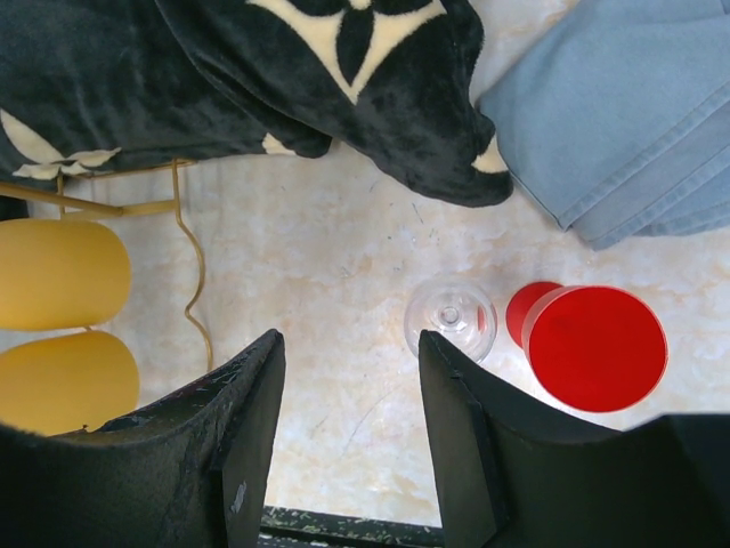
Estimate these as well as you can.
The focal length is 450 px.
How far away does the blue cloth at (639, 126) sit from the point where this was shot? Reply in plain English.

From the lens, the blue cloth at (639, 126) is about 393mm away.

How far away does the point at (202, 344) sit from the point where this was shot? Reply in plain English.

From the lens, the point at (202, 344) is about 522mm away.

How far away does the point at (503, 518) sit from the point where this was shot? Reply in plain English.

From the lens, the point at (503, 518) is about 68mm away.

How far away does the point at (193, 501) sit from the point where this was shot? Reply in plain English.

From the lens, the point at (193, 501) is about 65mm away.

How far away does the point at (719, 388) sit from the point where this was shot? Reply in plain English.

From the lens, the point at (719, 388) is about 418mm away.

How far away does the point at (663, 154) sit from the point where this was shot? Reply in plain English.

From the lens, the point at (663, 154) is about 387mm away.

